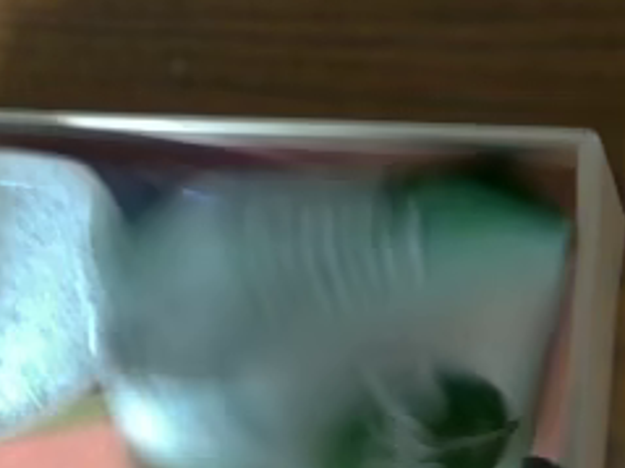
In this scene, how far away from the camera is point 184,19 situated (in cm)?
22.7

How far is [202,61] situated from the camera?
22.4 cm

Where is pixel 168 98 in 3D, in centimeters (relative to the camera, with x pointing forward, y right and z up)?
(22.7, -3.9, 3.7)

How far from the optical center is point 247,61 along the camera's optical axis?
0.721 feet

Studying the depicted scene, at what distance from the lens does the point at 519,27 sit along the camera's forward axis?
0.644 feet

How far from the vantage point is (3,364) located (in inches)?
4.41

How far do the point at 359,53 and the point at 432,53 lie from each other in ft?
0.059

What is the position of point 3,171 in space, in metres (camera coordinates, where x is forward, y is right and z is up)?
(0.119, -0.045, 0.009)

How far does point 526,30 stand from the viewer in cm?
19.5

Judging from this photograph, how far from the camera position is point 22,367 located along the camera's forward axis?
113 millimetres

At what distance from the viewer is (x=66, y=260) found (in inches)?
4.54

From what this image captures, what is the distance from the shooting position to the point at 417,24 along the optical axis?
0.205 meters

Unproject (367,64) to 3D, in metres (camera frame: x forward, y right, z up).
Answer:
(0.208, 0.013, 0.041)
